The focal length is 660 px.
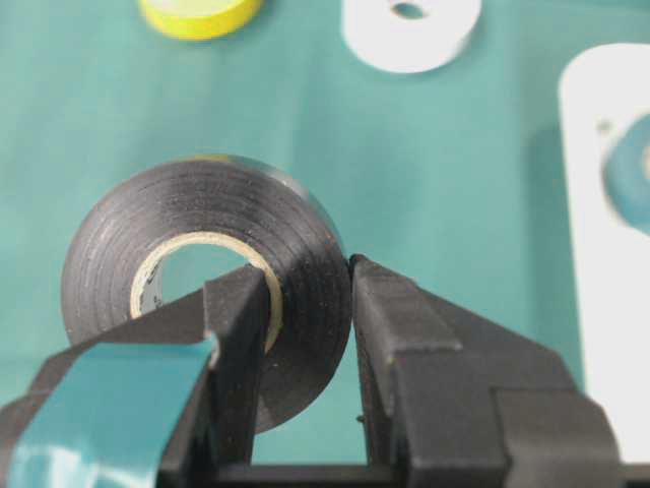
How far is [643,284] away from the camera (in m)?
0.335

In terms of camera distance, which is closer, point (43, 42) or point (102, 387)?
point (102, 387)

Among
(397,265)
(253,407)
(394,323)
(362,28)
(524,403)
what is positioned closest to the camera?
(524,403)

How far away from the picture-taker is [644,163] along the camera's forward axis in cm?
33.9

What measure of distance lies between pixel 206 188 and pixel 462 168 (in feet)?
0.835

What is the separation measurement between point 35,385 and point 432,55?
34.5cm

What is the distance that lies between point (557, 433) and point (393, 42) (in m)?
0.333

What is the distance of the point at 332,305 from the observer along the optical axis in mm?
142

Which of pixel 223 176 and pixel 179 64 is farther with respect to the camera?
pixel 179 64

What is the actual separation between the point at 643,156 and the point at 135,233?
11.55 inches

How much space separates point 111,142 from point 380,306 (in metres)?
0.298

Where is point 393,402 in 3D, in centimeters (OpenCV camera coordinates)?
(1.0, 2.1, 9.3)

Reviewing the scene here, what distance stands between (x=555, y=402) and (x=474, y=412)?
0.010m

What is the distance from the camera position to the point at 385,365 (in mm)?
101

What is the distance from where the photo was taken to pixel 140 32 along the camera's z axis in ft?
1.336

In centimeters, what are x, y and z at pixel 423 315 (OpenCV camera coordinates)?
(1.7, 1.0, 10.9)

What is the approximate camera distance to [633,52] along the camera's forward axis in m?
0.345

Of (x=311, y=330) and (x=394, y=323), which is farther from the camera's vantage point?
(x=311, y=330)

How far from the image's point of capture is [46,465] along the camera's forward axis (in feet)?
0.249

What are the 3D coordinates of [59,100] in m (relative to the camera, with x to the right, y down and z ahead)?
(-0.153, -0.090, 0.386)

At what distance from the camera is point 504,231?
349mm

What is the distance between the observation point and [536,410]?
0.080 metres

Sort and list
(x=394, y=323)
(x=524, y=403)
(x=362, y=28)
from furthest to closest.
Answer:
(x=362, y=28) > (x=394, y=323) > (x=524, y=403)
